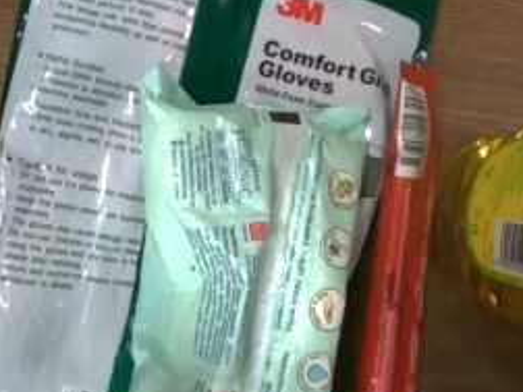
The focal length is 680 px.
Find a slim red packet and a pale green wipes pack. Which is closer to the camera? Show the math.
Slim red packet: pixel (393, 324), depth: about 23.2 cm
Pale green wipes pack: pixel (254, 169), depth: about 19.4 cm
Depths: 19.4 < 23.2
Closer to the camera: pale green wipes pack
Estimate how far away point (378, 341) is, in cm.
22.9
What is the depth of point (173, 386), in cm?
19.2
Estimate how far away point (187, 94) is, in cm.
21.8
